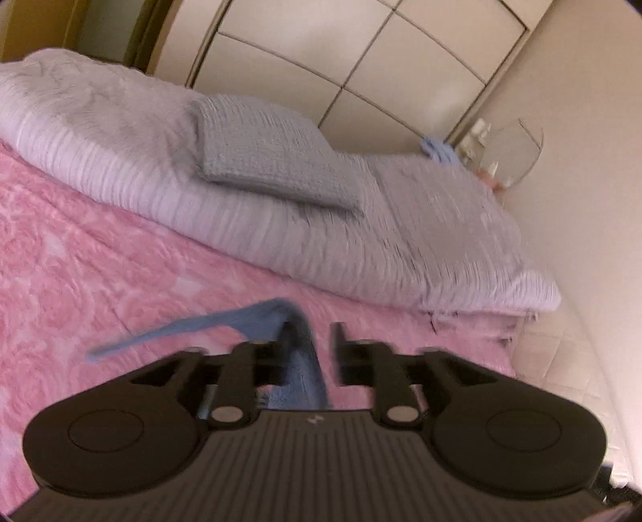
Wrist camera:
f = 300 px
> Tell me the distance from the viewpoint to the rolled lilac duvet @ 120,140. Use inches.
I'd estimate 18.2 inches.
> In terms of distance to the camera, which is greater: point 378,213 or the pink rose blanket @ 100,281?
Point 378,213 is farther.
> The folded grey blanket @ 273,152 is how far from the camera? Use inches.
I'd estimate 23.2 inches.
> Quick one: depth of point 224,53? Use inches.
Estimated at 52.8 inches.
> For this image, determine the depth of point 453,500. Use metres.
Point 453,500 sits about 0.034 metres away.
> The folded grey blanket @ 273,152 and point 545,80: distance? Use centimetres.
Roughly 173.4 centimetres.
